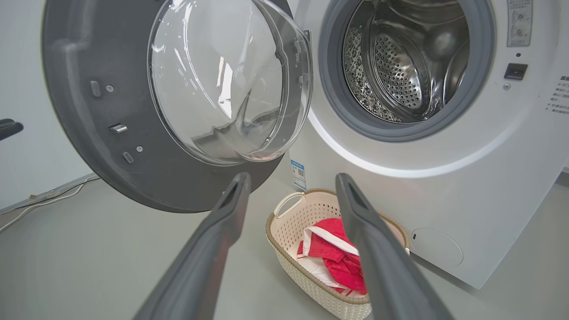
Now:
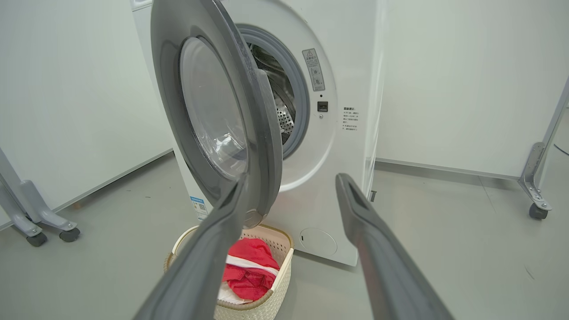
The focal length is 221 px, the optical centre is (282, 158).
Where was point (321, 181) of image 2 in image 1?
[473, 177]
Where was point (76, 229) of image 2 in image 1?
hidden
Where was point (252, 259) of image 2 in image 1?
[354, 244]
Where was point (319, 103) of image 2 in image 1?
[511, 66]
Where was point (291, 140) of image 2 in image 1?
[442, 115]
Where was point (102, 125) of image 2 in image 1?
hidden
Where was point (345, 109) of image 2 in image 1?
[562, 79]
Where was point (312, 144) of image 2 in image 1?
[475, 125]
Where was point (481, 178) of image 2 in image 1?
out of view
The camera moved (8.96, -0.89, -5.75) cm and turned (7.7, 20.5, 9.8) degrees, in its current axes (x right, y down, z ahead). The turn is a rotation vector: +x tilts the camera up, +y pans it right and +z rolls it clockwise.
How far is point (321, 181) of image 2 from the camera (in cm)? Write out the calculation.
Same point in image 1: (473, 177)
Lens distortion: too large to triangulate
Depth ≈ 49.7 cm
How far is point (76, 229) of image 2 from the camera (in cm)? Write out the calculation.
Same point in image 1: hidden, so can't triangulate
Depth ≈ 82.0 cm
